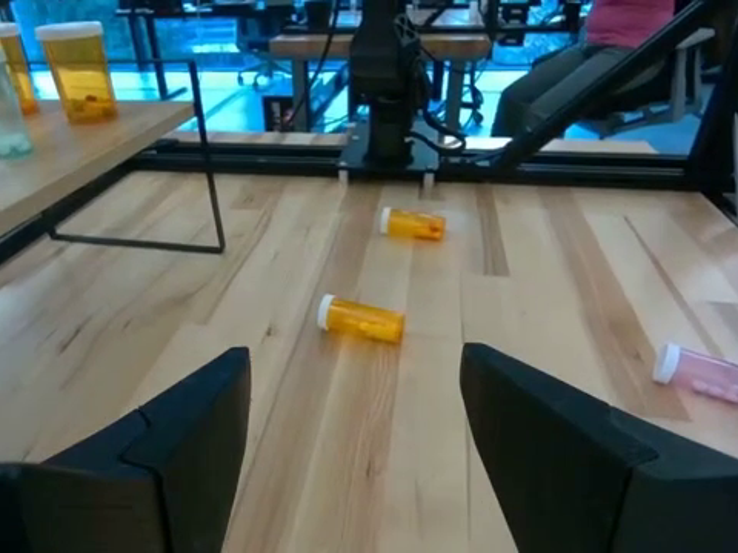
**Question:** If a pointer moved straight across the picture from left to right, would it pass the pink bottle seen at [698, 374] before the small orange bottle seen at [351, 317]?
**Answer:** no

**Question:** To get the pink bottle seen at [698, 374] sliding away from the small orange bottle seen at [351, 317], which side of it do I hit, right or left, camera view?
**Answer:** left

